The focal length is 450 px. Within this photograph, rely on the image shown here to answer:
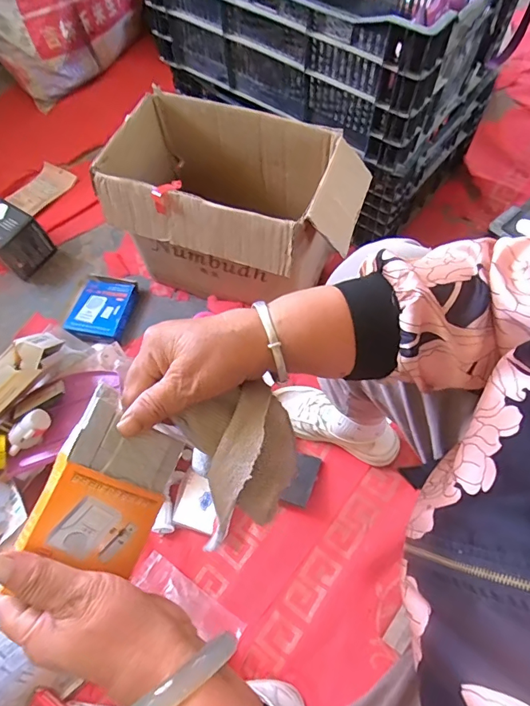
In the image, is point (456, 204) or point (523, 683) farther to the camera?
point (456, 204)

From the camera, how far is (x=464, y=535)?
256 millimetres

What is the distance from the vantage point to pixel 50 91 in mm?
1387

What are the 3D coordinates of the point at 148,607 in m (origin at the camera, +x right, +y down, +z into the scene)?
(-0.068, 0.150, 0.263)

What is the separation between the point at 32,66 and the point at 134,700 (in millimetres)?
1652

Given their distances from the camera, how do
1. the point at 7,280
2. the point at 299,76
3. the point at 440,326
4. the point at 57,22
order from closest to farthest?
the point at 440,326
the point at 299,76
the point at 7,280
the point at 57,22

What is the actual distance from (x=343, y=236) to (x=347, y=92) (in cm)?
27.4

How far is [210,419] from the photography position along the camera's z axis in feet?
1.016

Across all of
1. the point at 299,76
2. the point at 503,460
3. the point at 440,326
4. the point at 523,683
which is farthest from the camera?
the point at 299,76

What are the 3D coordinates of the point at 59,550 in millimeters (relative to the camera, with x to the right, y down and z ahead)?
(-125, 120, 272)

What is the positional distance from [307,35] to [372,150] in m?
0.214

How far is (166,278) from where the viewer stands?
0.971 m

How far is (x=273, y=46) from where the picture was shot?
2.581ft

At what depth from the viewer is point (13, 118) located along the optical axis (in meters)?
1.368

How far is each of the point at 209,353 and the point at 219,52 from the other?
2.748 feet

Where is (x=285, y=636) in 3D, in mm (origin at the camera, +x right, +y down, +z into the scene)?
(31, 432, 681)

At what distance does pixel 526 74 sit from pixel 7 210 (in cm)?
146.3

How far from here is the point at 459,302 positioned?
31.7 cm

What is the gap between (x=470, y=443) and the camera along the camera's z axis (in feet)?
0.985

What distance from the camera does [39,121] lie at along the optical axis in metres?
1.368

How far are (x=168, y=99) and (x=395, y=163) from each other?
16.54 inches

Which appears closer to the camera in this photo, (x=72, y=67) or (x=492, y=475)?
(x=492, y=475)

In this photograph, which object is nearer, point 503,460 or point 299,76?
point 503,460
